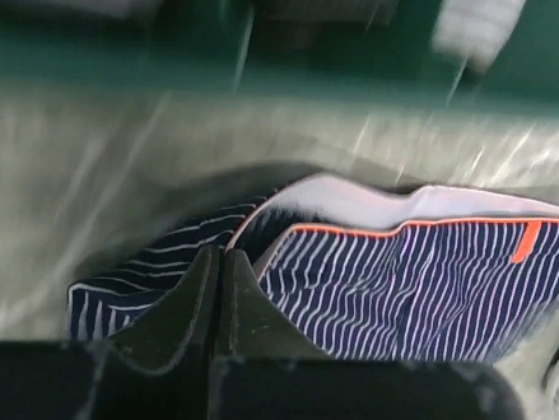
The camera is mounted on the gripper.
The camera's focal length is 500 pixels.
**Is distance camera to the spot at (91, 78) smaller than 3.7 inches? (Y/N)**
N

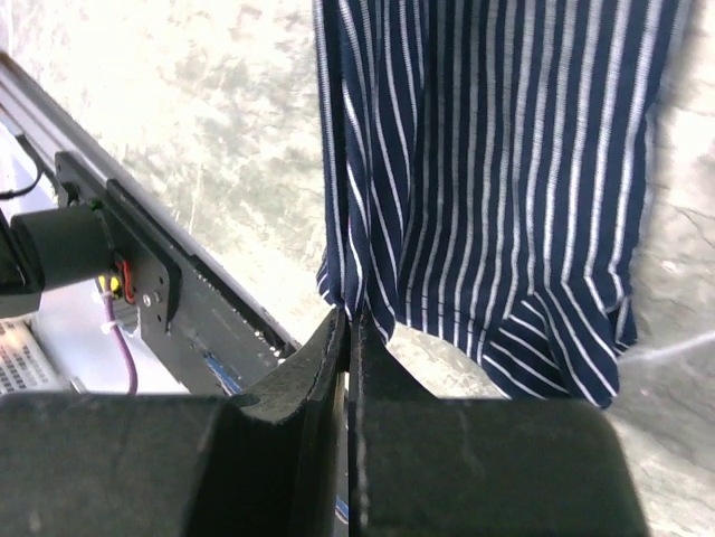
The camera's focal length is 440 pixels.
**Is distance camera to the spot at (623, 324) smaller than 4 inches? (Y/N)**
N

